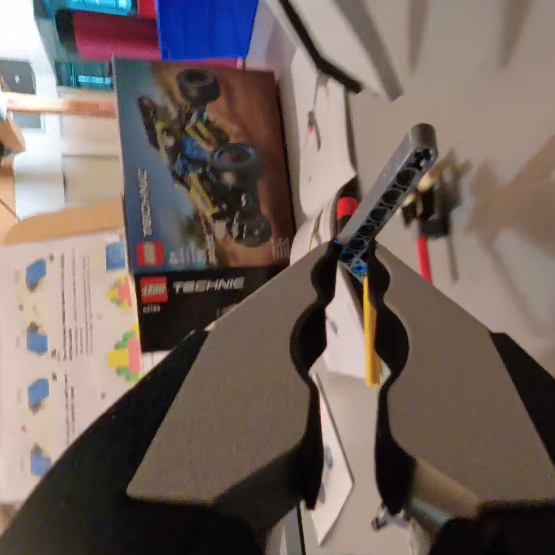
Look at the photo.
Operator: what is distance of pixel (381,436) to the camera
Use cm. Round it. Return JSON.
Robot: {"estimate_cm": 7}
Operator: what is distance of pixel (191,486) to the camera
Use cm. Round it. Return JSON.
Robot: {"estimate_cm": 7}
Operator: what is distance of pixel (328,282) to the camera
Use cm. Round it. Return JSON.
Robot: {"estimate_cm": 13}
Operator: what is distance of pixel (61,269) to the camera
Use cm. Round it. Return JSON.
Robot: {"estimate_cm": 53}
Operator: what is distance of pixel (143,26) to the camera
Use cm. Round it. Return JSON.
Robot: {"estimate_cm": 64}
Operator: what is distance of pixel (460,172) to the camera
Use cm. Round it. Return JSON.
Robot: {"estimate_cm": 17}
